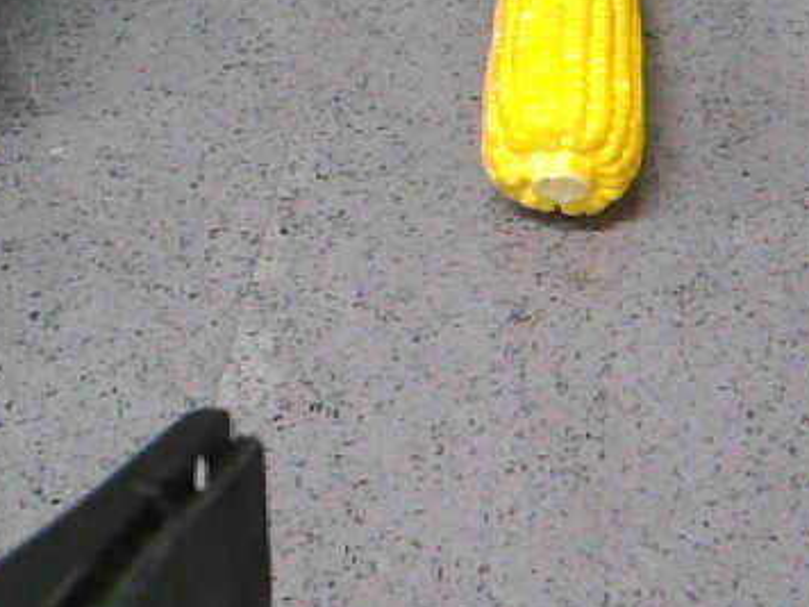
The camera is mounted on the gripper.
(1) Report the distance the yellow corn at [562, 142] lies ahead of the fingertips along the gripper's heading. In mm, please. Reply in plain English.
Solution: Roughly 217mm.
